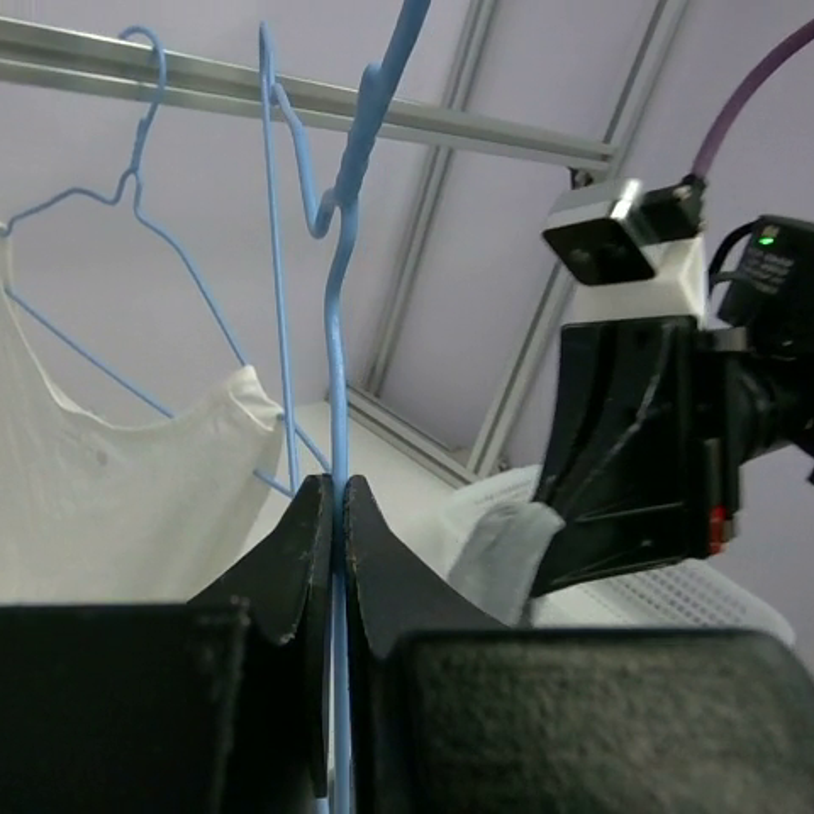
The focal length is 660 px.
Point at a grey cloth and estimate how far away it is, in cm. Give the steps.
Position in the image: (494, 572)
Edges: (470, 537), (537, 570)
Apparent span = √((537 − 470)² + (570 − 537)²) = 75 px
Actual span ≈ 2.7 cm
Distance = focal length × actual span ÷ apparent span = 660 × 2.7 ÷ 75 = 23.8 cm
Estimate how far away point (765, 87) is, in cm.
69.4
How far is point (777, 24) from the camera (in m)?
0.678
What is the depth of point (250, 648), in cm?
4.0
